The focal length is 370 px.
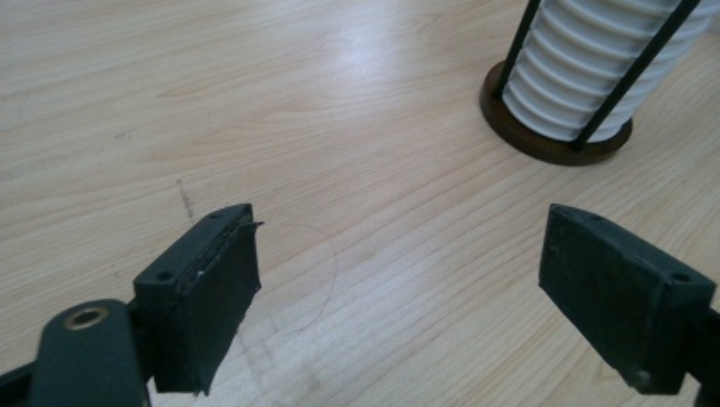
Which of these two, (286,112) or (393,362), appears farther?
(286,112)

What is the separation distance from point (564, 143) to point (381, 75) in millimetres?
141

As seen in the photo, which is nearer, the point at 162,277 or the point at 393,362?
the point at 162,277

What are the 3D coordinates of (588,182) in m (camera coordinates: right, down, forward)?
(0.149, -0.014, 0.240)

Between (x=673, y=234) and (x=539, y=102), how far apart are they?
11.3 centimetres

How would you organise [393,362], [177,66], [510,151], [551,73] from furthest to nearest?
[177,66] > [510,151] > [551,73] > [393,362]

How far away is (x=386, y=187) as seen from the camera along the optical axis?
22.7cm

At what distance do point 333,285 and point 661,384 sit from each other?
0.141 metres

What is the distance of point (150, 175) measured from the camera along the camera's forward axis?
0.221 m

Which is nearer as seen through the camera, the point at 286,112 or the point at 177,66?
the point at 286,112

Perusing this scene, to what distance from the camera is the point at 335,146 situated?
0.243 meters

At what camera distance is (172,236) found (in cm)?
19.9

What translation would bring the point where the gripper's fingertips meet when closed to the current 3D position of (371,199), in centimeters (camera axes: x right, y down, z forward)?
(-0.3, -1.0, 10.8)

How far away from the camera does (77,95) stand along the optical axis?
10.00 inches

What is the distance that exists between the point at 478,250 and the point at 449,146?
0.255 ft

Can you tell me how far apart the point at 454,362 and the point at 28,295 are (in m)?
0.207

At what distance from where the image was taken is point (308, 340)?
0.571 ft

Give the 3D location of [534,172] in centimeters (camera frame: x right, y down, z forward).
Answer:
(11.4, -2.1, 24.2)

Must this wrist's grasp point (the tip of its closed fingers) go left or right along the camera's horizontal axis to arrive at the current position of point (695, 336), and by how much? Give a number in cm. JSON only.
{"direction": "right", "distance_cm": 4.8}

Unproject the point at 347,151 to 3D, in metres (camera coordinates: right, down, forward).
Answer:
(-0.009, -0.034, 0.241)

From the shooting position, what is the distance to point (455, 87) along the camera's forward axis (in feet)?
0.936

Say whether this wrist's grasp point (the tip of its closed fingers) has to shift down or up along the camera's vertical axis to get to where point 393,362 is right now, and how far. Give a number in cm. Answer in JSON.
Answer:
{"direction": "down", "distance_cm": 6.6}

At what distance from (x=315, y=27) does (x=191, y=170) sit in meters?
0.174

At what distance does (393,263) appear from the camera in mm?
199

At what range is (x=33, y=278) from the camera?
0.182 m

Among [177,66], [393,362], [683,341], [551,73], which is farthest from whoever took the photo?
[177,66]

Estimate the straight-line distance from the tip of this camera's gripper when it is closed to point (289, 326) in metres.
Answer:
0.093
